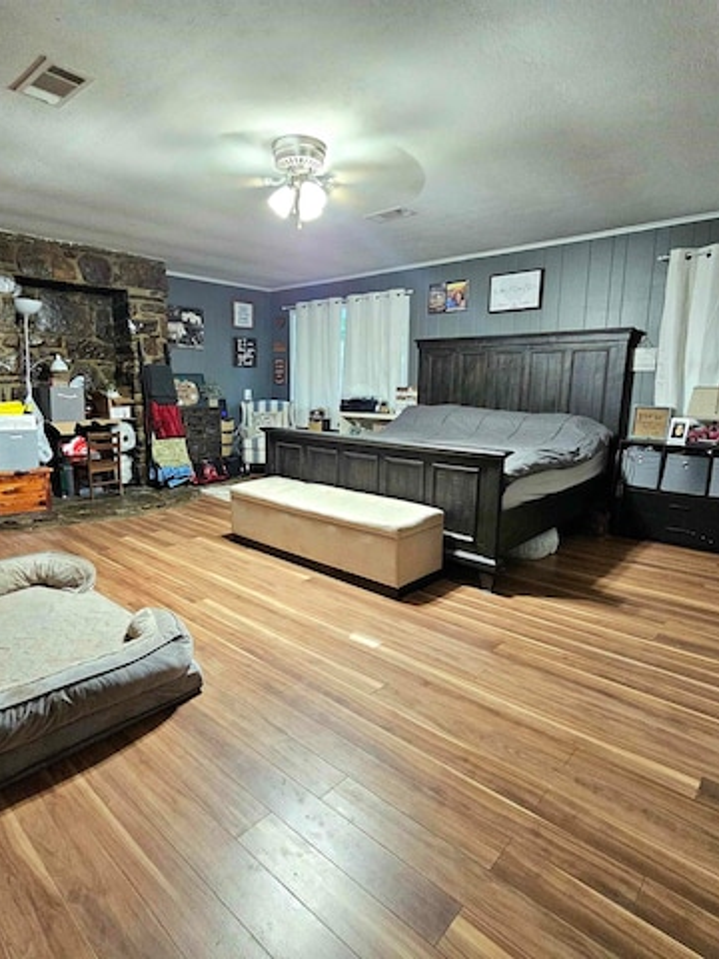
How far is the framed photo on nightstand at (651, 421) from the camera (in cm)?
427.0
